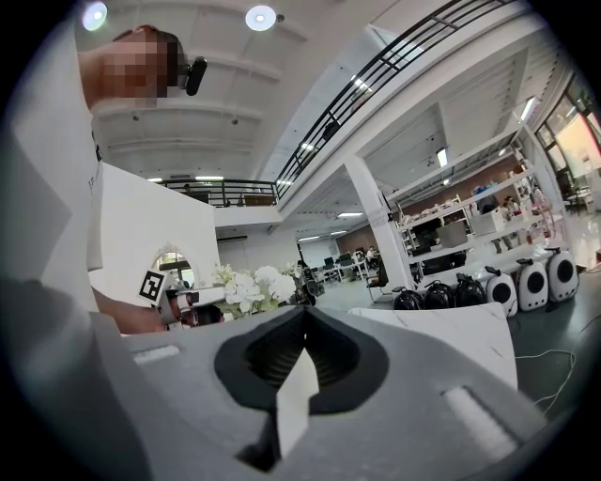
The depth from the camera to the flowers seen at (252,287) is twenty-three centimetres.
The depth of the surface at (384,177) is three hundred twenty centimetres.
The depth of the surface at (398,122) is one hundred thirty-one centimetres.
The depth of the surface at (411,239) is one hundred eighty-nine centimetres.
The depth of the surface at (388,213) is one hundred sixty centimetres.
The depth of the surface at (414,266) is two hundred thirty-one centimetres.
